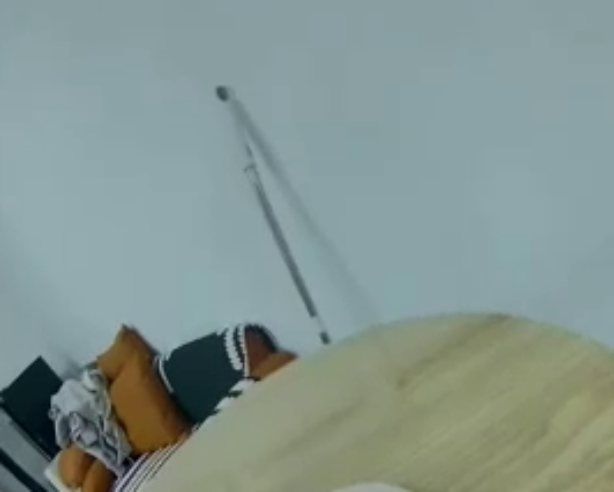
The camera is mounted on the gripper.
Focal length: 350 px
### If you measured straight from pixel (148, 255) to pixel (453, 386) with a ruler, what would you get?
Around 110.7 centimetres, point to point.

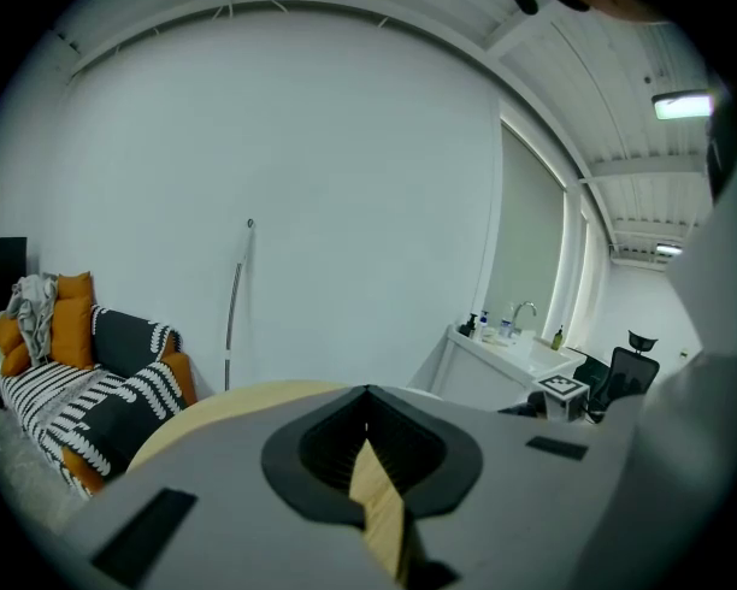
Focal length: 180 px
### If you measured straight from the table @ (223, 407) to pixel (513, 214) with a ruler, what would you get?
Around 177.7 centimetres, point to point.

